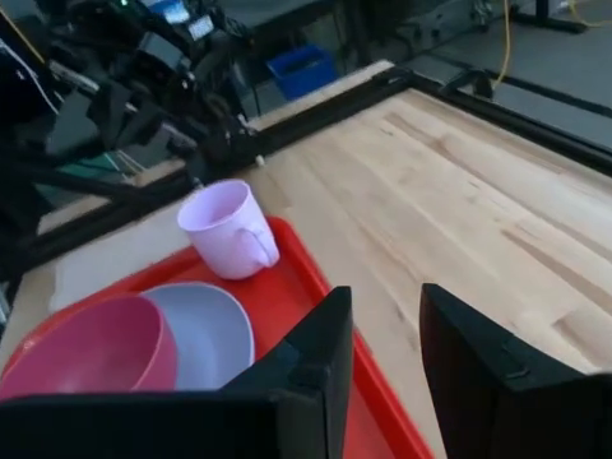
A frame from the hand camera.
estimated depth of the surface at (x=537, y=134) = 19.8 inches
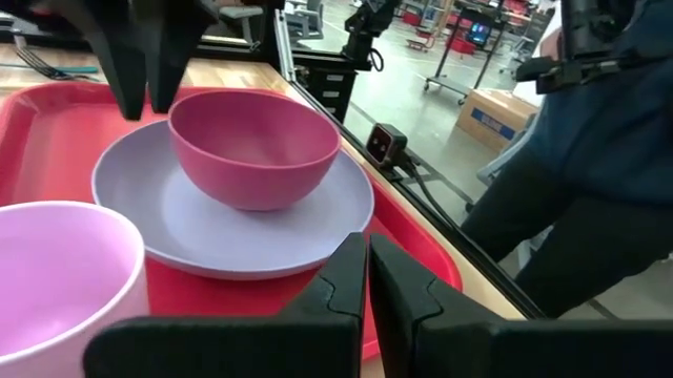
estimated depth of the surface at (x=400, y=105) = 129.3 inches
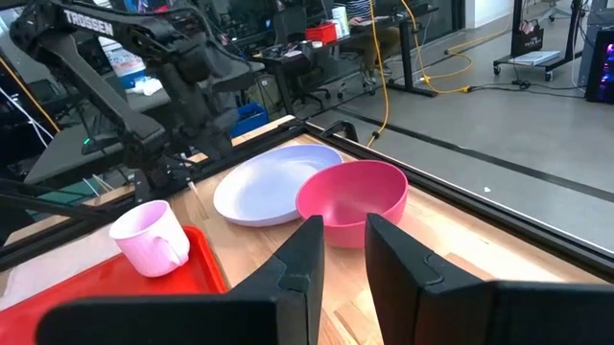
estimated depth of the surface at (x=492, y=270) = 13.6 inches
